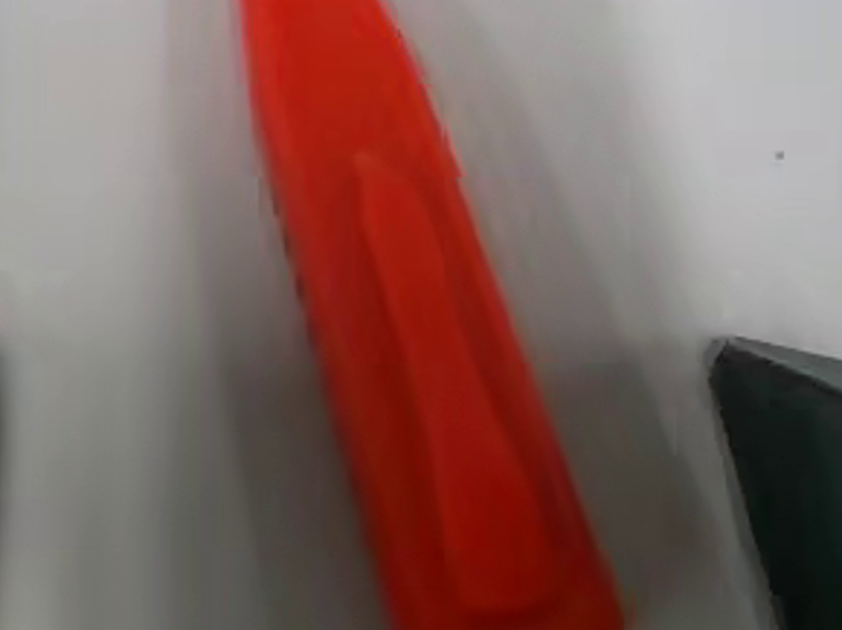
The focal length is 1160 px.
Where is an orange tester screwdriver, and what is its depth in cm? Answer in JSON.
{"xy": [495, 570], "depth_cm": 8.5}
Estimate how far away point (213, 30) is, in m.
0.118
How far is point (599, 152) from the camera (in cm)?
11.1
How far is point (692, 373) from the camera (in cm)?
10.1
